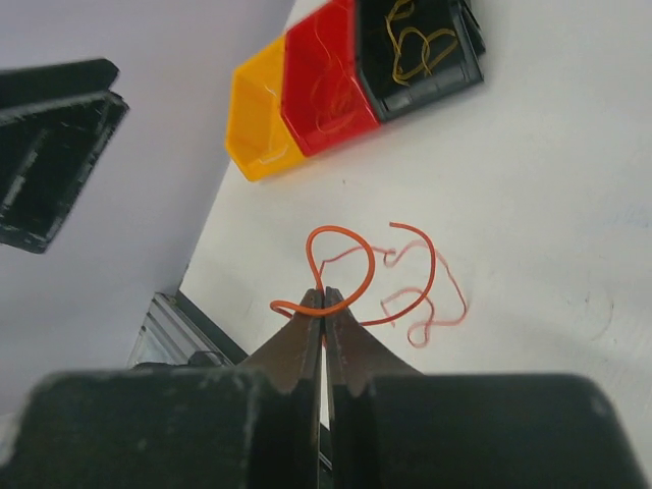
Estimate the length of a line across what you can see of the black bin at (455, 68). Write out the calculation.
Real size: about 12.9 cm
Opposite edges: (357, 60), (477, 60)
Apparent size = 477 - 357 = 120 px
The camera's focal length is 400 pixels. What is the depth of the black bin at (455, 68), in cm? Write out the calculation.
Distance from the camera = focal length * real size / apparent size = 400 * 12.9 / 120 = 43.0 cm
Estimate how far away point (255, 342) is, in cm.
55.0
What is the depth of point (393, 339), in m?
0.41
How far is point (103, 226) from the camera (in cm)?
69.1
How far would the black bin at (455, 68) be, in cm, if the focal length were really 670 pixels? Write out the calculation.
Distance from the camera = focal length * real size / apparent size = 670 * 12.9 / 120 = 72.0 cm
